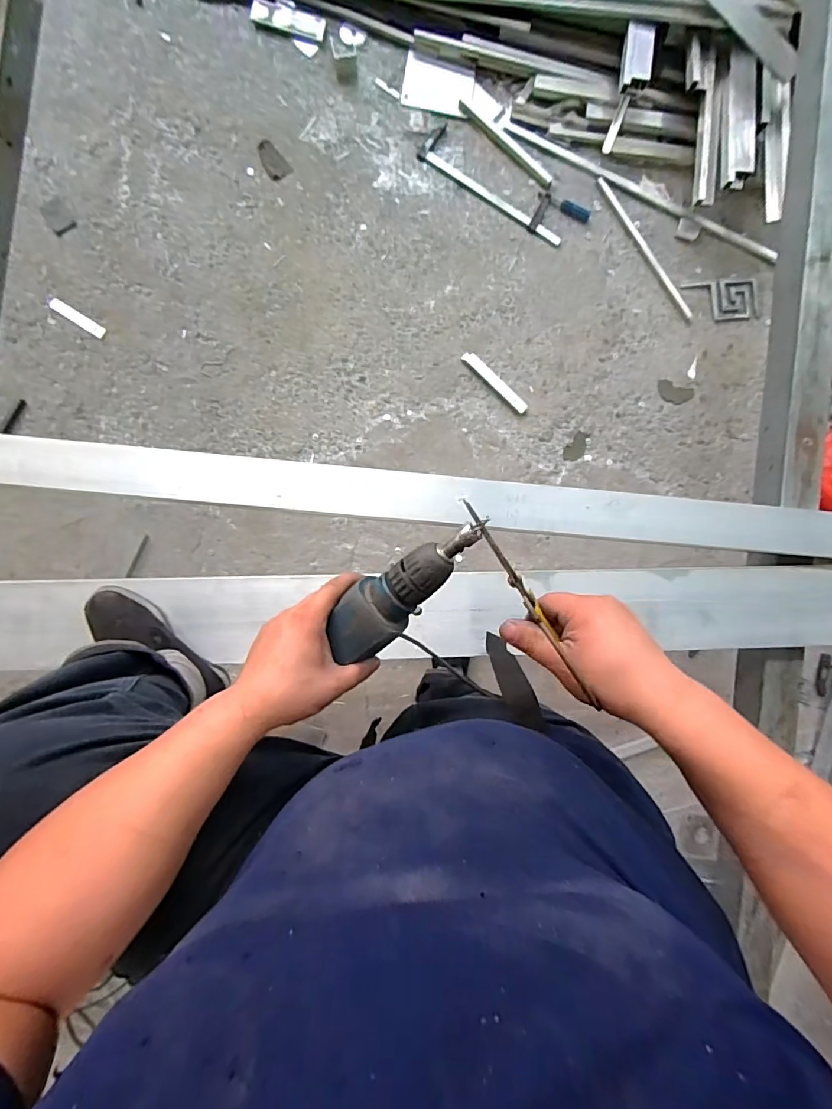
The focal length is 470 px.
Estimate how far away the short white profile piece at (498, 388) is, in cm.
135.3
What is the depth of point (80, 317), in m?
1.224
